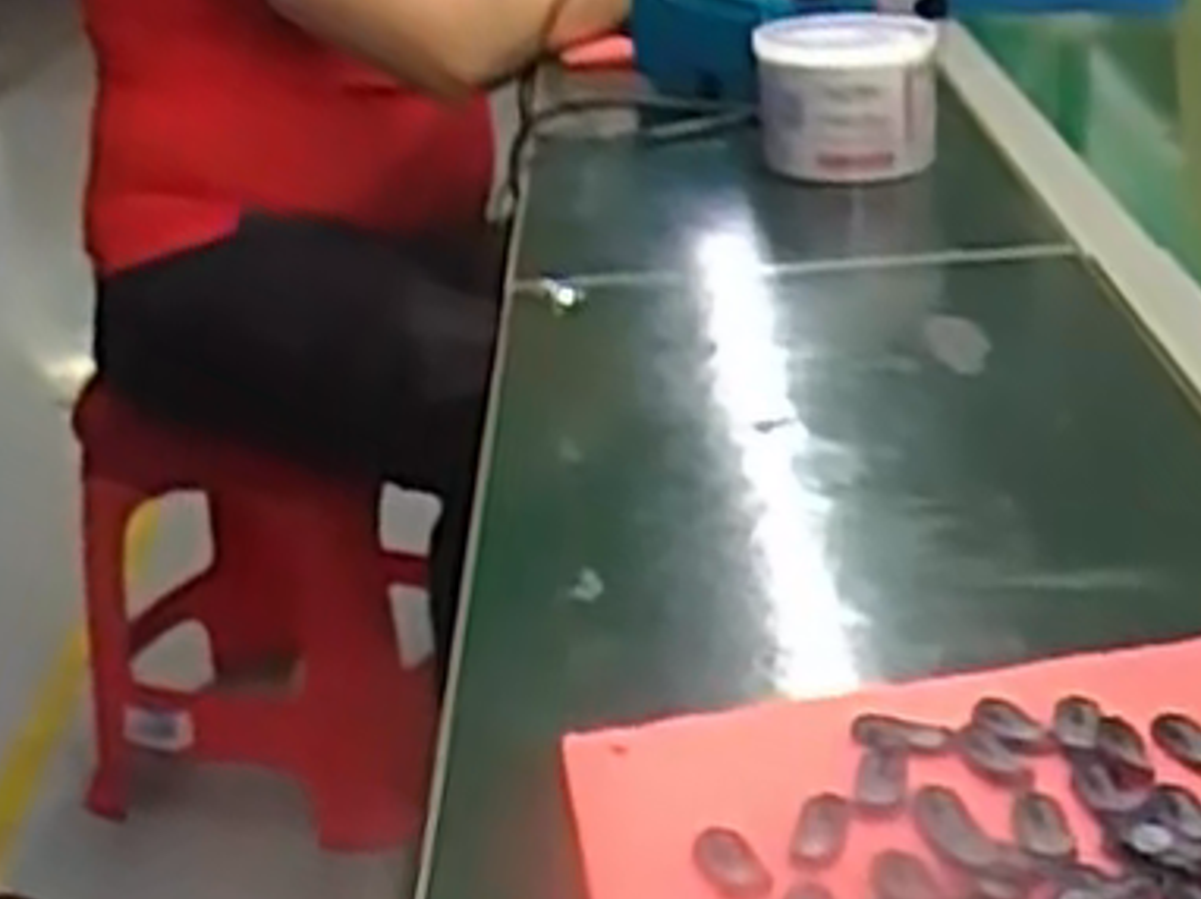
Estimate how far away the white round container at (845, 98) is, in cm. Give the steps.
Opposite edges: (758, 98), (936, 98)
Real size ≈ 11.3 cm
Apparent size = 936 - 758 = 178 px
Focal length ≈ 2040 px
Distance from the camera = focal length × real size / apparent size = 2040 × 11.3 / 178 = 129.5 cm
